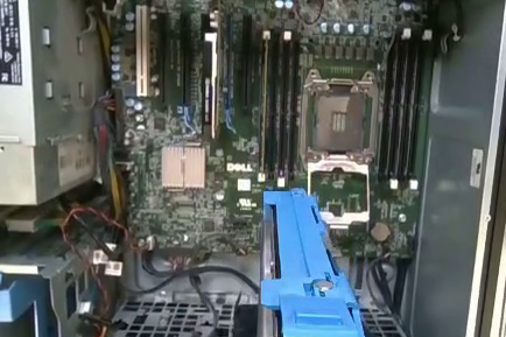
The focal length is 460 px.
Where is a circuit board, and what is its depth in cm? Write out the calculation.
Location: (257, 78)
Opposite edges: (119, 106), (424, 106)
Apparent size = 424 - 119 = 305 px
Actual size ≈ 31.4 cm
Depth = focal length · actual size / apparent size = 460 · 31.4 / 305 = 47.4 cm
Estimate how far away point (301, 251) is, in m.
0.156
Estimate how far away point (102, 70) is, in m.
0.456
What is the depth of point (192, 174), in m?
0.482
